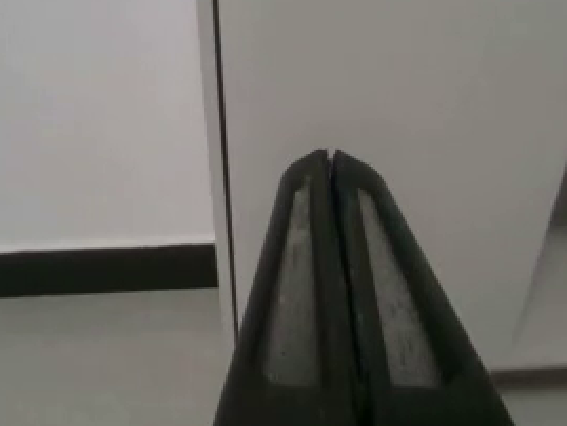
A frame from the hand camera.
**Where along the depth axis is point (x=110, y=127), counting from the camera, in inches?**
27.0 in

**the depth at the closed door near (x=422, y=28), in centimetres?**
38.1 cm

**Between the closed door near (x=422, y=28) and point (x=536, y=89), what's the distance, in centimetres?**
8.7 cm

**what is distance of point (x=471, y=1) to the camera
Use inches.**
14.8 in

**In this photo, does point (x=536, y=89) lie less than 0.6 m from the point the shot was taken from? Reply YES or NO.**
YES

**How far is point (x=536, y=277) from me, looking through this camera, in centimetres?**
66.4 cm

